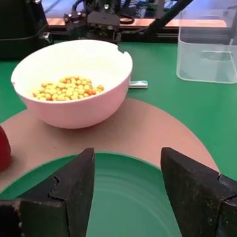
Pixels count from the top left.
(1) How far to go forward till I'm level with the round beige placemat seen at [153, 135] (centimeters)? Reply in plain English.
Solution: Projected onto the approach axis, the distance from the fingertips to the round beige placemat seen at [153, 135] comes to 21.6 cm.
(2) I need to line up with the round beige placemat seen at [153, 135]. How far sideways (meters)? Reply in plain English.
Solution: Relative to the jaws, the side-to-side position of the round beige placemat seen at [153, 135] is 0.059 m to the right.
